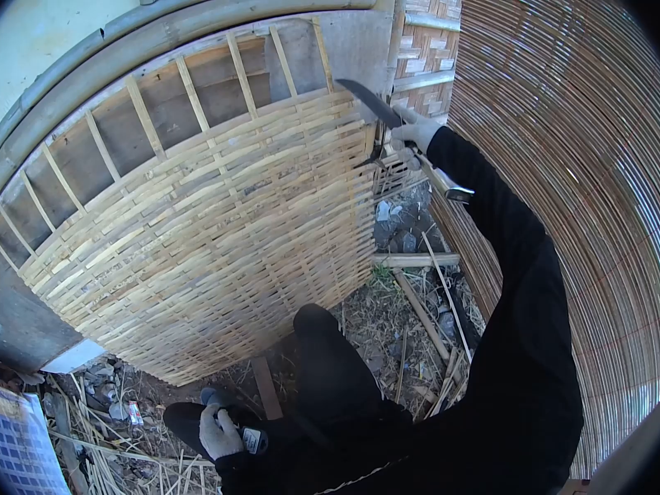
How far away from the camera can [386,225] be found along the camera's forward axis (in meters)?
1.19

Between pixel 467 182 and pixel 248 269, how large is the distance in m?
0.55

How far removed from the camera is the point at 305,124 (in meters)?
0.53

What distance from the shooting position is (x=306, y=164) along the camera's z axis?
584 mm

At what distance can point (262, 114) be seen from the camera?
456 millimetres

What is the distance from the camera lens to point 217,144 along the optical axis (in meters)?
0.43

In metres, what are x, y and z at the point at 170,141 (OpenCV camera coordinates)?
(-0.339, -0.227, 0.431)

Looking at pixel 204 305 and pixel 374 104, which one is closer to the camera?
pixel 374 104

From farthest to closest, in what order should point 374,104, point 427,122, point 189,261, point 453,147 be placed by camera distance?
point 189,261 > point 374,104 > point 427,122 > point 453,147

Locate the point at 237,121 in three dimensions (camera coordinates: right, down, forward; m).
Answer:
(-0.180, -0.248, 0.433)

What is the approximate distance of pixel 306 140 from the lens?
1.795 ft

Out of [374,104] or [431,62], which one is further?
[431,62]

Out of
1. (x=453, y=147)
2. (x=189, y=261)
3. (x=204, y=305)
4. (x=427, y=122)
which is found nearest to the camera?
(x=453, y=147)

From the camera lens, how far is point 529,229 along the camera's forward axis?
0.27 meters

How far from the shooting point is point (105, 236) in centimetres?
37.4

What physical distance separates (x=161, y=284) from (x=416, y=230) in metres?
1.08

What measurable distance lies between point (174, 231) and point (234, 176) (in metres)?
0.18

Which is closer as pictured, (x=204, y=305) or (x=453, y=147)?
(x=453, y=147)

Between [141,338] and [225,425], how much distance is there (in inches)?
15.65

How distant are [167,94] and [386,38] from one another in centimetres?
57.1

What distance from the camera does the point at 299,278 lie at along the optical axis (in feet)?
2.64

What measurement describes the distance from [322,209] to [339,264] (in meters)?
0.27

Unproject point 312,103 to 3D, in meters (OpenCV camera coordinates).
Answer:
(-0.037, -0.326, 0.508)
